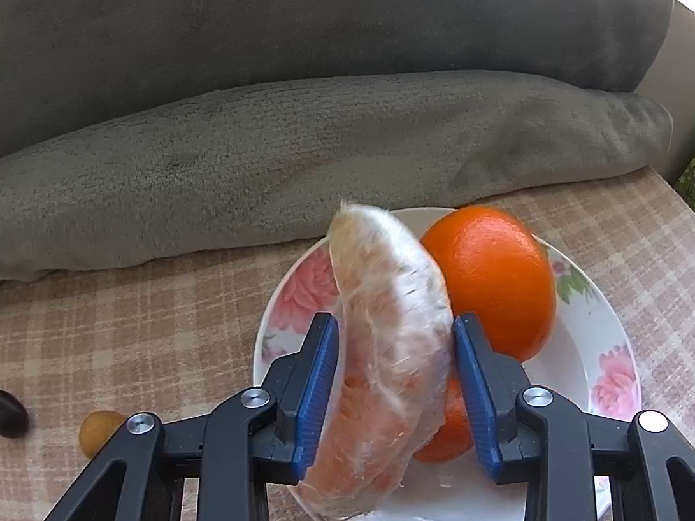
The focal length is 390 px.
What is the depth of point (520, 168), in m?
0.28
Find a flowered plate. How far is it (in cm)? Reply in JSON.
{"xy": [589, 360], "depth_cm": 17.6}
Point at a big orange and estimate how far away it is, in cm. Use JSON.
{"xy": [490, 281], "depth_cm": 14.9}
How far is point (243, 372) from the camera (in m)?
0.16
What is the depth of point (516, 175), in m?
0.28
